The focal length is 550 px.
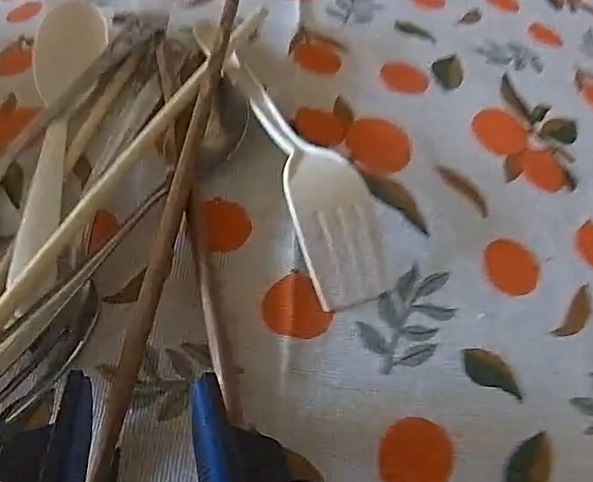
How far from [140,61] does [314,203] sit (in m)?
0.11

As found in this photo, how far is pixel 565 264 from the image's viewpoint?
0.565 ft

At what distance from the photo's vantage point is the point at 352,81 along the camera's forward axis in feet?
0.72

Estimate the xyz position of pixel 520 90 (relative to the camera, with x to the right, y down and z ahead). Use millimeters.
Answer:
(104, -65, 225)

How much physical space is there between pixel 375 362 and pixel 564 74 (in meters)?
0.18

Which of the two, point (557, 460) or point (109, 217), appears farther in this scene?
point (109, 217)

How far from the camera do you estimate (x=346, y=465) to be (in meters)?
0.13

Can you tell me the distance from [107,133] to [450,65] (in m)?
0.15

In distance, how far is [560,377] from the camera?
14.8 centimetres

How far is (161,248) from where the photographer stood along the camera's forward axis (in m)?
0.16

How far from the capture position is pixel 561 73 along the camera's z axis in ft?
0.78

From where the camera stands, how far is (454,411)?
141 mm

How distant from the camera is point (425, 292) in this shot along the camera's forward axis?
0.531ft

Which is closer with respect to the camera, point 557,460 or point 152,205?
point 557,460

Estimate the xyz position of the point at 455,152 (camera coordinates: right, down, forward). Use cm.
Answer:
(6.1, -3.2, 19.8)

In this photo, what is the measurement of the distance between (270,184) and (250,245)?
1.01 inches

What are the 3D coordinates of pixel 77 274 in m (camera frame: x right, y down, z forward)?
(-0.064, 0.010, 0.153)

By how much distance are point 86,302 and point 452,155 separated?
138mm

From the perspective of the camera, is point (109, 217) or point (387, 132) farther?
point (387, 132)

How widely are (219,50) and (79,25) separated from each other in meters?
0.07

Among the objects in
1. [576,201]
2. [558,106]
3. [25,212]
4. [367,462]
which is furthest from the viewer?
[558,106]

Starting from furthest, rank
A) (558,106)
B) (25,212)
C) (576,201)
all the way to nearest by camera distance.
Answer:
(558,106)
(576,201)
(25,212)

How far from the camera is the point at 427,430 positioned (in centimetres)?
13.7
